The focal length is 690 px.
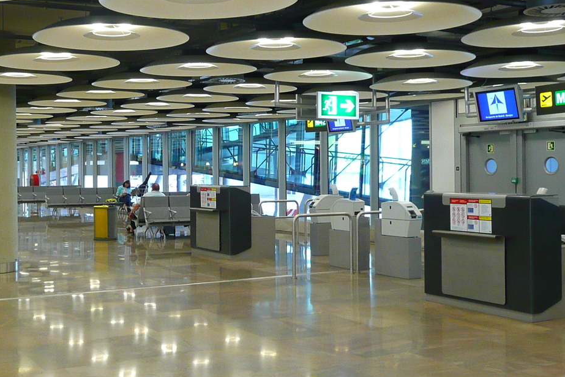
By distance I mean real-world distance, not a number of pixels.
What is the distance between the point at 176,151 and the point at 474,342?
28306 mm

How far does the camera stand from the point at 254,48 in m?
9.95

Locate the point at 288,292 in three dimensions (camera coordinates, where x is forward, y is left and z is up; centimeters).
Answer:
(1020, -7, -152)

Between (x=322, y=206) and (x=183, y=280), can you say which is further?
(x=322, y=206)

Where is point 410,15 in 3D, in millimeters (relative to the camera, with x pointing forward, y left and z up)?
(8082, -1468, 2010)

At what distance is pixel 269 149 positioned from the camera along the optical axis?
27986 mm

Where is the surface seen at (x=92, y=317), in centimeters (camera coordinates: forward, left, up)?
(806, 227, -155)

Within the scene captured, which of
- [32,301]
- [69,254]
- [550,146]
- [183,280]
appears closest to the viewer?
[32,301]

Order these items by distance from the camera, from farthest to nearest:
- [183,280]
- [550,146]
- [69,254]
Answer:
1. [550,146]
2. [69,254]
3. [183,280]

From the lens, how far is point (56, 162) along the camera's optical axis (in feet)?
167

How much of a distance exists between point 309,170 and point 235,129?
18.5 ft

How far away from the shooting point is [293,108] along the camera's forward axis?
2216 cm

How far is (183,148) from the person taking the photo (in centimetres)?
3392

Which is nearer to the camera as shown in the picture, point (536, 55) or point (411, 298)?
point (411, 298)

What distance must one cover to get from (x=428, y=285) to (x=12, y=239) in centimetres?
739

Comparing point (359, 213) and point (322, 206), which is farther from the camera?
point (322, 206)

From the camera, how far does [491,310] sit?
8840 millimetres

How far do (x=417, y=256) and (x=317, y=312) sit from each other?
359cm

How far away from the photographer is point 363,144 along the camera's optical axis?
75.7 feet

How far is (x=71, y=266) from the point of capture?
1273cm

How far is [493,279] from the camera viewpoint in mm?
8786

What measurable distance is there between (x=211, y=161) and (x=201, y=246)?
17134 millimetres

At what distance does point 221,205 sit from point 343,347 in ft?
24.9
